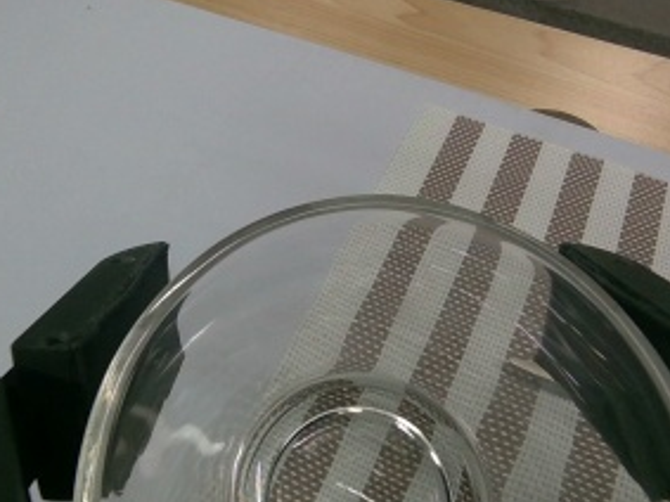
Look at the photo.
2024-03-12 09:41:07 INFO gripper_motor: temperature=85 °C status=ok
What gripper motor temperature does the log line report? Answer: 85 °C
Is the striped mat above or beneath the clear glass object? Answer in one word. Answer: Beneath
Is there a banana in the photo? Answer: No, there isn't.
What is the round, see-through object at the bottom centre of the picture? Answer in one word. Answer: Bowl
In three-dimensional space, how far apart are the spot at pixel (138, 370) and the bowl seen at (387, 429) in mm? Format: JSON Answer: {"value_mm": 73}
